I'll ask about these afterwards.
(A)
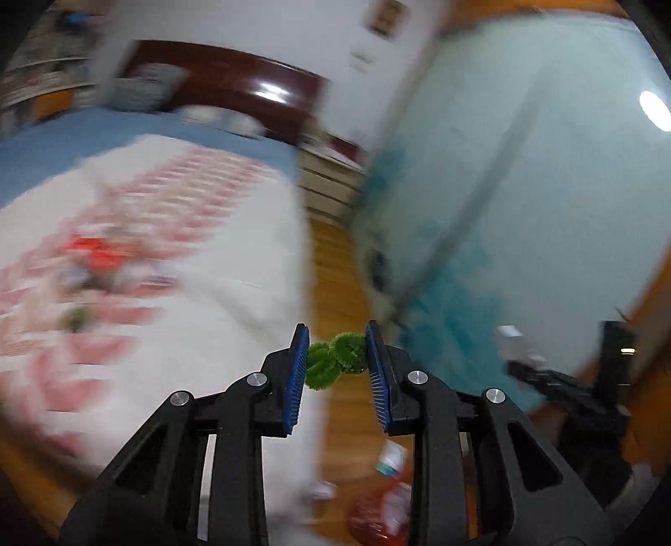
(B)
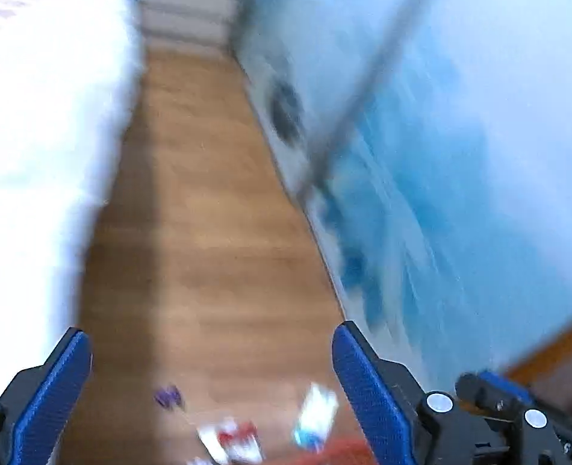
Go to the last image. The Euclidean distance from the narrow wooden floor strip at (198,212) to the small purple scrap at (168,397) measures 52 centimetres.
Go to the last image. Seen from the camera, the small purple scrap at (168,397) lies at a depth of 65 centimetres.
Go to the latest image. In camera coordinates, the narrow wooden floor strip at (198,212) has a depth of 100 centimetres.
